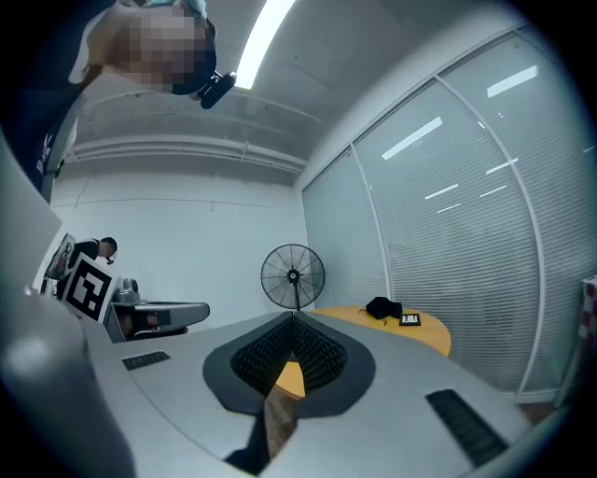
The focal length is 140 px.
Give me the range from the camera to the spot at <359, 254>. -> I'd estimate 126.9 cm.
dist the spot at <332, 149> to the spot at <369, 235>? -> 118.1 cm
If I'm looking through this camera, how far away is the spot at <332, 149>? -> Its depth is about 157.0 cm.
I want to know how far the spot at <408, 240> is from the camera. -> Looks like 87.7 cm.
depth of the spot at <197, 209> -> The spot at <197, 209> sits about 161.5 cm away.
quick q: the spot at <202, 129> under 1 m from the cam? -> nope
